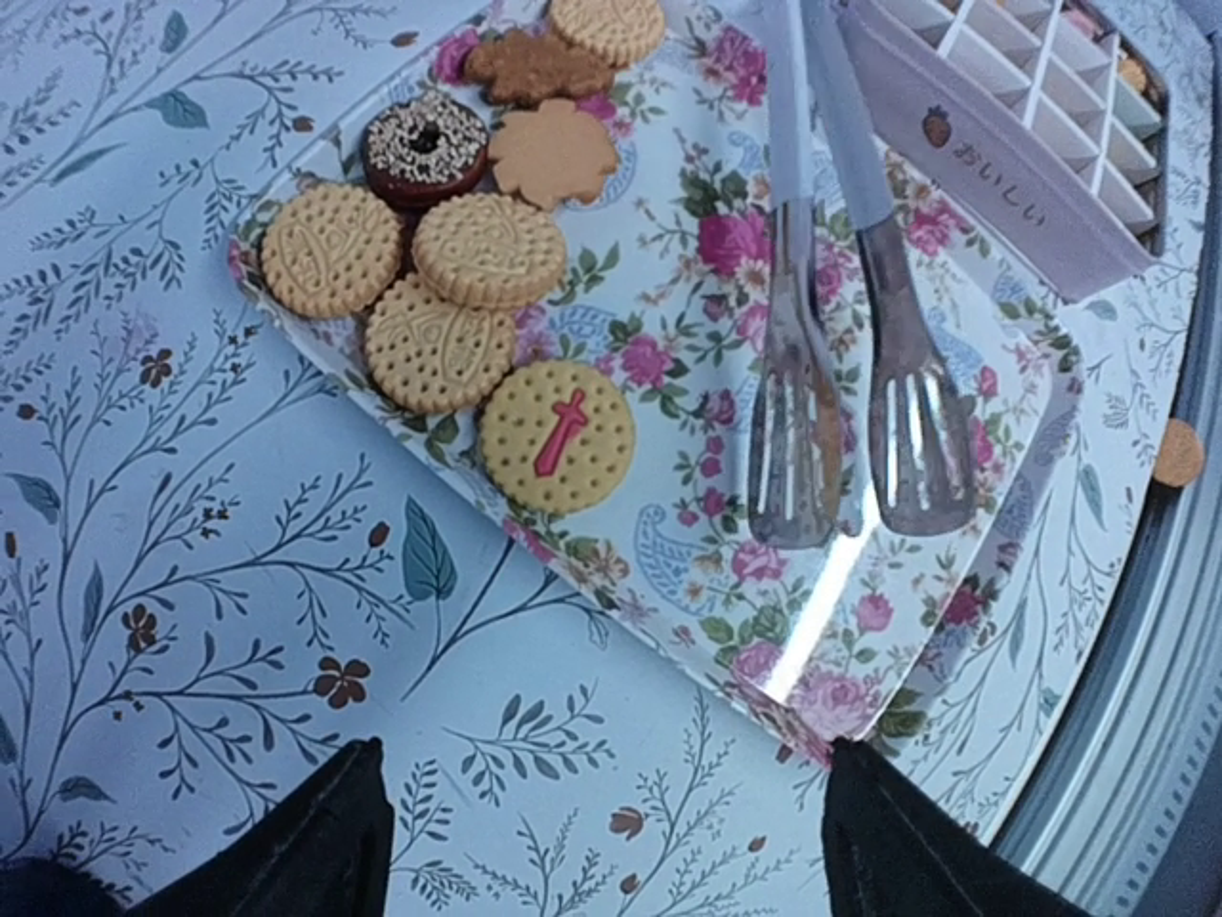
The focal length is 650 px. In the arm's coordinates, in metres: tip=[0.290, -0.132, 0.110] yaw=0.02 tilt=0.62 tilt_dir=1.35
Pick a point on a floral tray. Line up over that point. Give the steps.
Floral tray: at (812, 639)
Where the gripper would land: (551, 665)
Offset right in the image ≈ 0.089 m
Offset up in the image ≈ 0.004 m
Image right, in the arm's axes = (cos(yaw), sin(yaw)) = (cos(0.02), sin(0.02)) = (1.000, 0.020)
Image up, in the arm's axes = (-sin(yaw), cos(yaw)) = (-0.020, 1.000)
Move = offset right × image right + offset up × image up = 0.089 × (1.000, 0.020) + 0.004 × (-0.020, 1.000) = (0.089, 0.006) m
Target = tip + move = (0.290, -0.132) + (0.089, 0.006) = (0.379, -0.126) m
Distance to move = √(0.089² + 0.006²) = 0.089 m
Lined up already (within 0.02 m)? 0.089 ≥ 0.02, so no
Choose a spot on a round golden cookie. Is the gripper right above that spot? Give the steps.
Round golden cookie: at (333, 247)
Where the gripper would land: (551, 665)
Offset right in the image ≈ -0.074 m
Offset up in the image ≈ 0.132 m
Image right, in the arm's axes = (cos(yaw), sin(yaw)) = (cos(0.02), sin(0.02)) = (1.000, 0.020)
Image up, in the arm's axes = (-sin(yaw), cos(yaw)) = (-0.020, 1.000)
Move = offset right × image right + offset up × image up = -0.074 × (1.000, 0.020) + 0.132 × (-0.020, 1.000) = (-0.077, 0.131) m
Target = tip + move = (0.290, -0.132) + (-0.077, 0.131) = (0.213, -0.001) m
Distance to move = √((-0.077)² + 0.131²) = 0.152 m
Lined up (within 0.02 m)? 0.152 ≥ 0.02, so no
